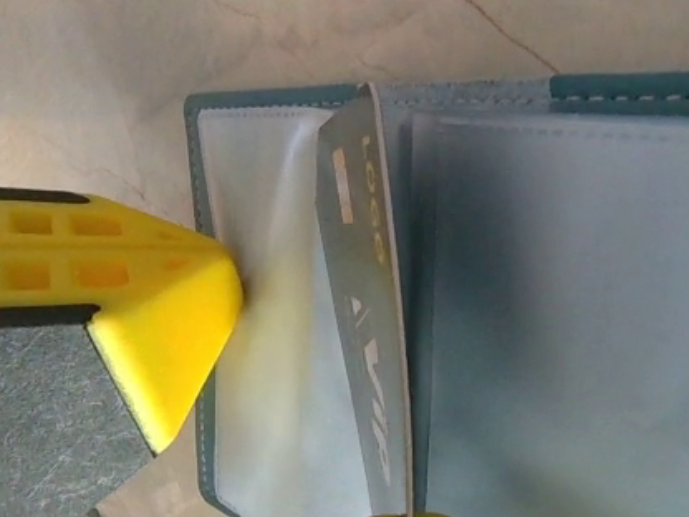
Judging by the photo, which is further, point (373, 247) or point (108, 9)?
point (108, 9)

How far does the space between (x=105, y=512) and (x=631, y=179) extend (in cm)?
26.3

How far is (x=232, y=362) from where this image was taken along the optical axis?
15.6 cm

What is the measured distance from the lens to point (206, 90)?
154mm

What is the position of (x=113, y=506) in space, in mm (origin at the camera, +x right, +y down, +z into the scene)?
(-91, 98, 257)

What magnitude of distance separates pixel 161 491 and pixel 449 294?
16.4 centimetres

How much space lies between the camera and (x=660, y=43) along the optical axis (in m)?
0.08

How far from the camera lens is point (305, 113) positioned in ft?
0.39

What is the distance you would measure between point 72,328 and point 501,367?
7.0 centimetres

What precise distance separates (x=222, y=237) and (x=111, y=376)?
0.05m

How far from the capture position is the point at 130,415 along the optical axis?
4.79 inches

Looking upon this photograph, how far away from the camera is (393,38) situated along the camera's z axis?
0.11 metres

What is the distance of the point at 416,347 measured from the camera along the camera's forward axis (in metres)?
0.10

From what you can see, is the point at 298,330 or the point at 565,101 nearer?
the point at 565,101

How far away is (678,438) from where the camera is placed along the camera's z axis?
2.70 inches

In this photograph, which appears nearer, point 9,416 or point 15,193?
point 9,416

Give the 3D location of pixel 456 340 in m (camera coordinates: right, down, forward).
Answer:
(0.017, 0.012, 0.095)

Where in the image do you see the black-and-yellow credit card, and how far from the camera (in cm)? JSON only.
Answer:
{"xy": [361, 304], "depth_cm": 9.9}
